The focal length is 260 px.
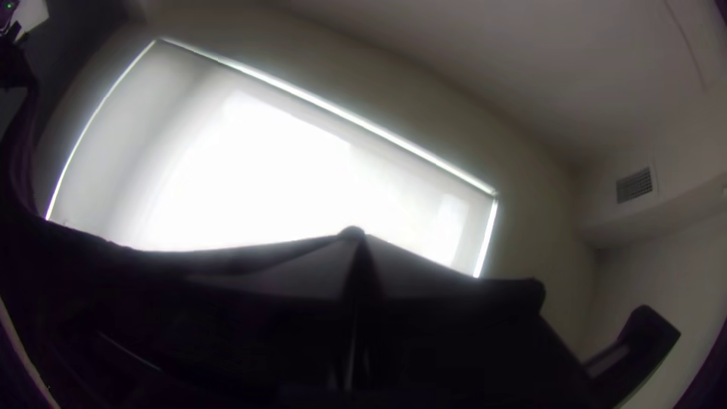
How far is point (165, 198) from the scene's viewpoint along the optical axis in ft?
2.385

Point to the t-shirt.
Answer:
[83,265]

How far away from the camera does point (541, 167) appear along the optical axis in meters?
1.024

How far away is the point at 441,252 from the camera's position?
0.866 meters

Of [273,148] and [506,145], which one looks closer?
[273,148]

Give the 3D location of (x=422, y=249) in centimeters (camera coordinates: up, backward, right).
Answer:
(-26.2, -85.8, 20.3)

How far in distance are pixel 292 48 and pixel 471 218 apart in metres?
1.000

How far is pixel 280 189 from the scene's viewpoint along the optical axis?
2.714 feet

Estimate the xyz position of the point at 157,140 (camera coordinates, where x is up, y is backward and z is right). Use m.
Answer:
(0.131, -0.779, -0.810)

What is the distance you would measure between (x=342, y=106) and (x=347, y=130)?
3.82 inches

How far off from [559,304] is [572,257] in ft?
0.799

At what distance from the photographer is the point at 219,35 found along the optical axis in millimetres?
963

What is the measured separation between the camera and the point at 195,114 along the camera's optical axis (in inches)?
33.12

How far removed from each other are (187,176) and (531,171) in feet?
4.620

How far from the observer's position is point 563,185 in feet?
3.366

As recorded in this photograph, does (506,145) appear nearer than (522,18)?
No

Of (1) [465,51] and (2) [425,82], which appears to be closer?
(1) [465,51]

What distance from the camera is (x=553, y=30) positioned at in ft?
1.919
